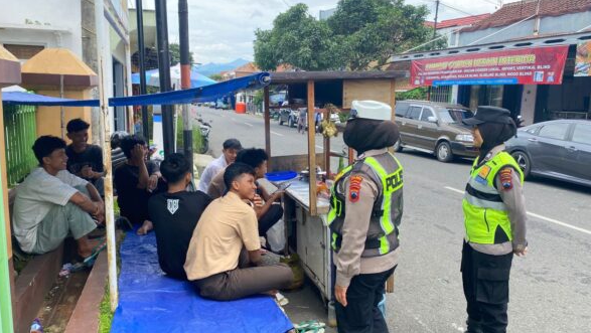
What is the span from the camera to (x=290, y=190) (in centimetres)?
477

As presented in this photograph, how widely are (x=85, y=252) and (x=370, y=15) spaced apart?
24649 mm

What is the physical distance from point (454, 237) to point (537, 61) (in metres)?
9.44

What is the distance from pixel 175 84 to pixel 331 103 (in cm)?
805

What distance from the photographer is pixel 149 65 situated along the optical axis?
26192 millimetres

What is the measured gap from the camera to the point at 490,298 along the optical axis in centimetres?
329

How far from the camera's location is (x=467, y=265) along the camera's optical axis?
3536mm

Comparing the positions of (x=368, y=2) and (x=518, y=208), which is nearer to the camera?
(x=518, y=208)

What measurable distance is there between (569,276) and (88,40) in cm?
798

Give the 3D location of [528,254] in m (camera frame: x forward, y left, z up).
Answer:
(5.69, -2.80, -1.06)

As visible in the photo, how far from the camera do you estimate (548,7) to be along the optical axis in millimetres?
18649

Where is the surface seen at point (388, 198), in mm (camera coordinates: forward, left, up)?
(2891, -567, -197)

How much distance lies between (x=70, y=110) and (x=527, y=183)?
8927 millimetres

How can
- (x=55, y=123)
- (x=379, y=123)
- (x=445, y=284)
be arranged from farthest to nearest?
(x=55, y=123)
(x=445, y=284)
(x=379, y=123)

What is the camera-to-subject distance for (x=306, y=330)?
3685mm

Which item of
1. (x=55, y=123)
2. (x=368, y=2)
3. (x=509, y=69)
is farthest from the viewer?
(x=368, y=2)

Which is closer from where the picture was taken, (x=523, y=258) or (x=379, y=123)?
(x=379, y=123)

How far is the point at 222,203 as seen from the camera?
3.49 metres

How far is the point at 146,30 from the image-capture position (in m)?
17.0

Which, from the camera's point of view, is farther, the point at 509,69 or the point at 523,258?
the point at 509,69

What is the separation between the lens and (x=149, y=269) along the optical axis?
4173 millimetres

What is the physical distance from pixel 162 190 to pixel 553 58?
11.9 metres

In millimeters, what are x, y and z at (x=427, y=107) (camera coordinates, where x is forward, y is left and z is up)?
(13845, -3871, 1743)
